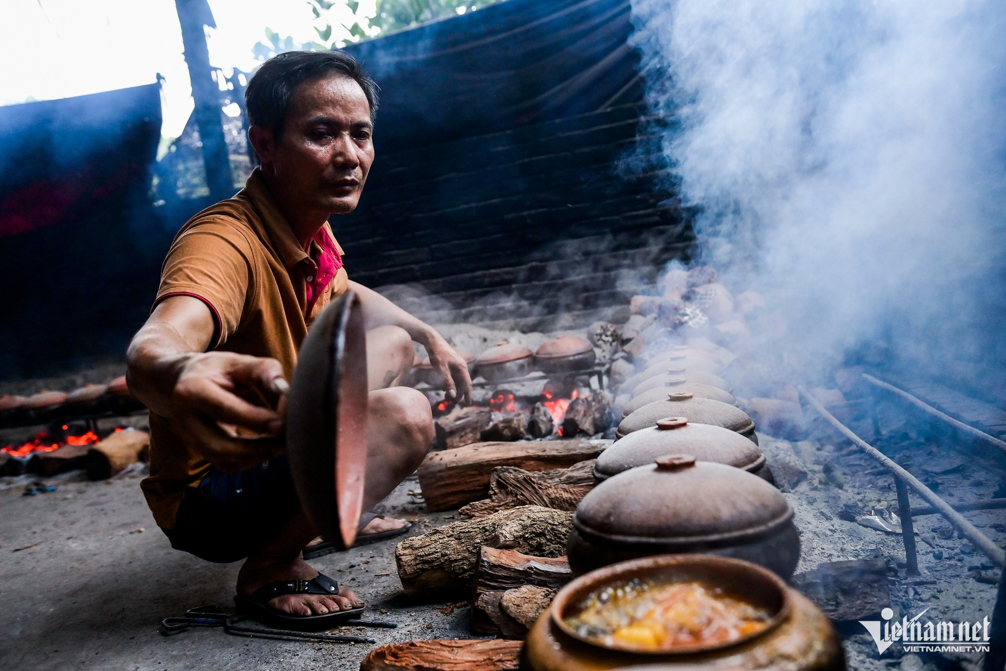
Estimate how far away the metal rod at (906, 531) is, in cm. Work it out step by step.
Edge pixels: (899, 477), (913, 575)
Actual span ≈ 38.5 cm
Apparent span = √((913 − 899)² + (575 − 477)²) = 99 px
Focal length ≈ 640 px
Depth = focal length × actual span / apparent span = 640 × 38.5 / 99 = 248.9 cm
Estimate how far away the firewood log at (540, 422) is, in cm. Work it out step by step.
Edge pixels: (540, 402), (540, 438)
Actual span ≈ 30.2 cm
Apparent span = 438 − 402 = 36 px
Depth = focal length × actual span / apparent span = 640 × 30.2 / 36 = 536.9 cm
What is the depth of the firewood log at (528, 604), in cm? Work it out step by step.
Edge pixels: (554, 589), (525, 626)
Actual span ≈ 16.5 cm
Apparent span = √((554 − 525)² + (626 − 589)²) = 47 px
Depth = focal length × actual span / apparent span = 640 × 16.5 / 47 = 224.7 cm
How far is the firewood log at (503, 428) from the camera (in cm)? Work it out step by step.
Edge pixels: (480, 433), (526, 431)
Actual span ≈ 37.0 cm
Apparent span = √((526 − 480)² + (433 − 431)²) = 46 px
Depth = focal length × actual span / apparent span = 640 × 37.0 / 46 = 514.8 cm
